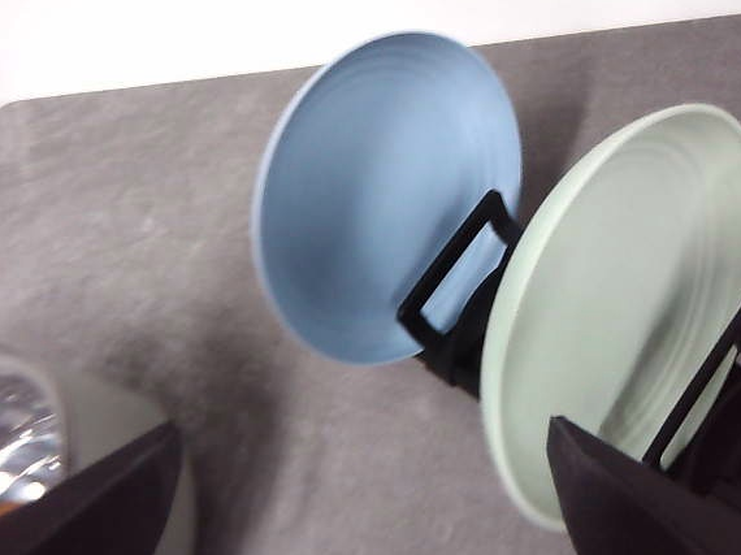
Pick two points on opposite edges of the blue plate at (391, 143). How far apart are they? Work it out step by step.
Real span ≈ 19.2 cm
Edges: (287, 326), (472, 52)
Span in the image = sqrt((472 - 287)^2 + (326 - 52)^2) = 331 px
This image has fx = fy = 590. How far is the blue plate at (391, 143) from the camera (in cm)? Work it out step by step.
Distance from the camera = focal length * real span / span in the image = 590 * 19.2 / 331 = 34.2 cm
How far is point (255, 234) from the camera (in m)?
0.306
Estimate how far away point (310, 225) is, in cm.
34.5
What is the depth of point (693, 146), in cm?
26.8
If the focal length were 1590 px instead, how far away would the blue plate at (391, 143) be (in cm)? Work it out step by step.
Distance from the camera = focal length * real span / span in the image = 1590 * 19.2 / 331 = 92.2 cm
